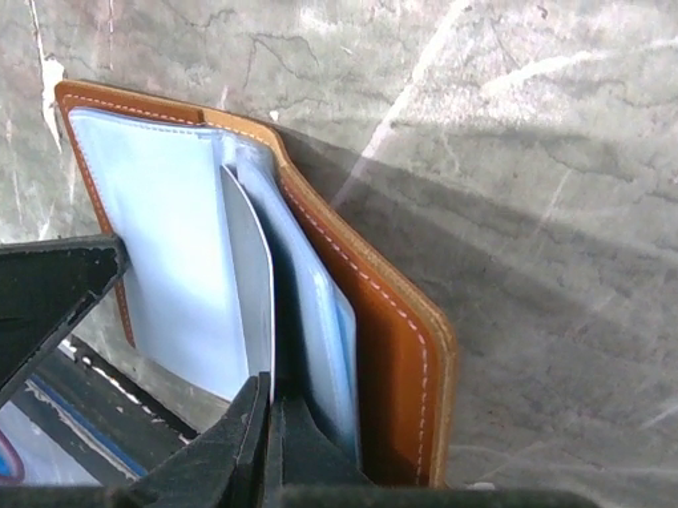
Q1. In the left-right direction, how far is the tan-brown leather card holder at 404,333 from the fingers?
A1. I need to move sideways to line up with the tan-brown leather card holder at 404,333, and the move is 1.0 inches right.

